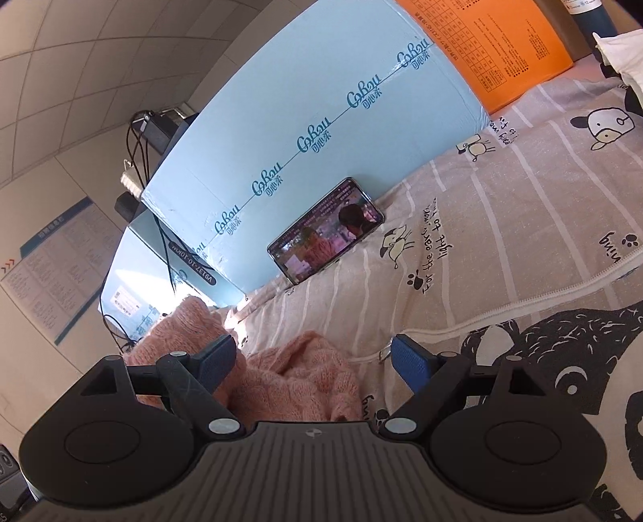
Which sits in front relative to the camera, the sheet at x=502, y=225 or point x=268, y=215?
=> The sheet at x=502, y=225.
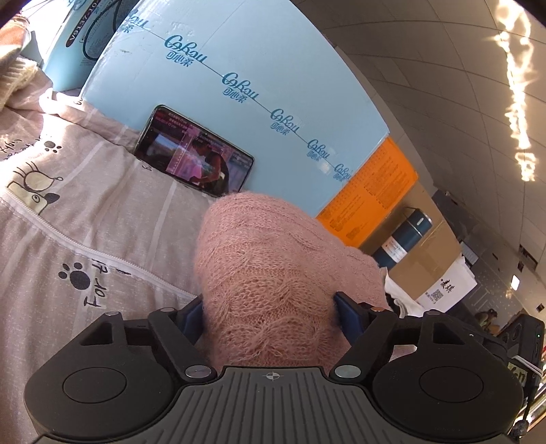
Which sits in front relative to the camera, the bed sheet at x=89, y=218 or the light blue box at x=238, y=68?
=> The bed sheet.
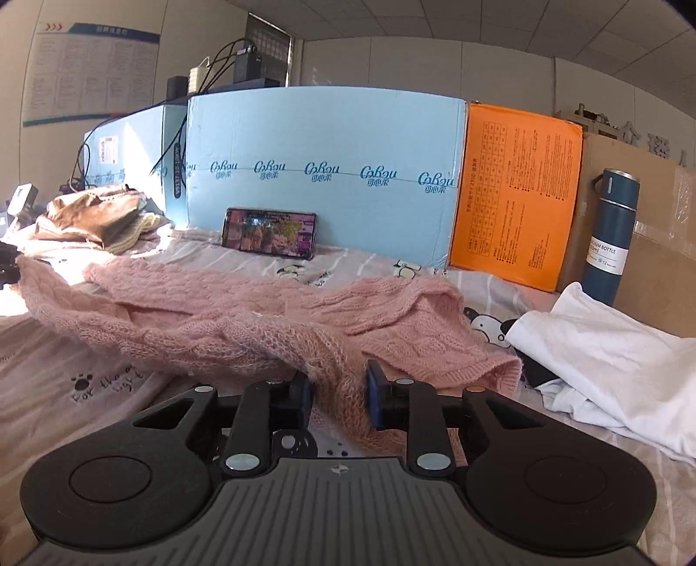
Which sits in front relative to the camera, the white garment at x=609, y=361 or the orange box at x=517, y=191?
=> The white garment.
